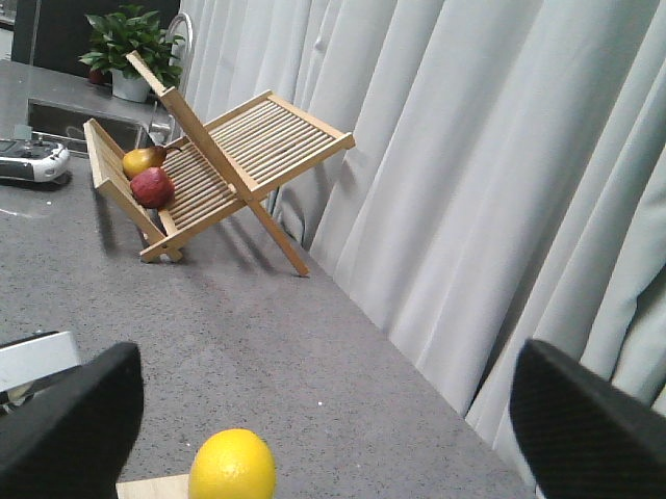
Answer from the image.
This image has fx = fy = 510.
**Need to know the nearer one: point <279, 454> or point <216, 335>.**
point <279, 454>

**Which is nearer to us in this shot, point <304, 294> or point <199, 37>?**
point <304, 294>

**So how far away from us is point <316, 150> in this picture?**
0.87 meters

